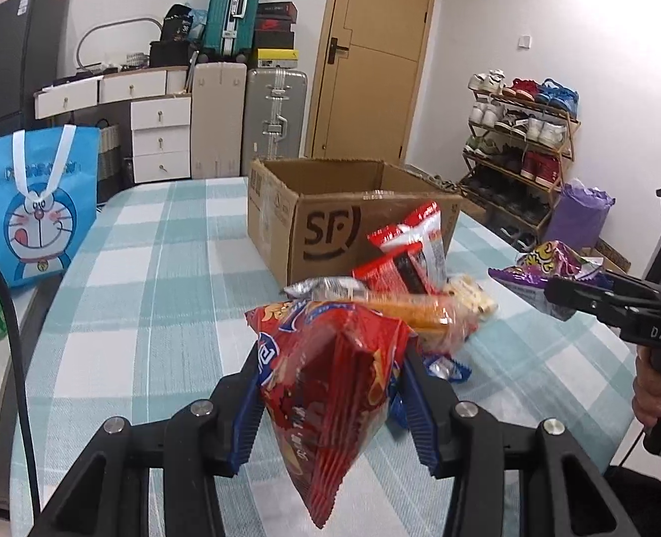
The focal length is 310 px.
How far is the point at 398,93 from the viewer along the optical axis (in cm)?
267.7

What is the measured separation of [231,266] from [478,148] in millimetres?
2246

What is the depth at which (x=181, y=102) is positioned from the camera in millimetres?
1668

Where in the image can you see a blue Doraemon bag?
(39,207)

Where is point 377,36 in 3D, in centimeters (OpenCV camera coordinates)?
(43.2, -219.1, 226.8)

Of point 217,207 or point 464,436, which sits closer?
point 464,436

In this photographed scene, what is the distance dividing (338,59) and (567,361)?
283.0cm

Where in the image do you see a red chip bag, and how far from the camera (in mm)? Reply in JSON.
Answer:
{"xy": [330, 382], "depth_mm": 83}

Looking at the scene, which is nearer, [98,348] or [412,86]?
[98,348]

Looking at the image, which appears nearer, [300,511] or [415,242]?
[300,511]

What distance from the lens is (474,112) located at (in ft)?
6.27

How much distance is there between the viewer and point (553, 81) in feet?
4.58

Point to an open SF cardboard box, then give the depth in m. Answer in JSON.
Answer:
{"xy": [343, 212], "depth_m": 0.337}

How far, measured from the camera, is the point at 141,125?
165.1 centimetres

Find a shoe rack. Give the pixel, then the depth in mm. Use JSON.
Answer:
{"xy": [523, 136], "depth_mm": 1602}

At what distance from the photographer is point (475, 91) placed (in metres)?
1.85

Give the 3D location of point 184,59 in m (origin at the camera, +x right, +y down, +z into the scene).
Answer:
(-1.005, -1.426, 1.565)

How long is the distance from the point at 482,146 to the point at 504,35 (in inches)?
45.32

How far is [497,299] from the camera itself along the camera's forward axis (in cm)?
43.9

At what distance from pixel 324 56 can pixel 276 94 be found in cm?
90.5

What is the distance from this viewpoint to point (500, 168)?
188.6 cm
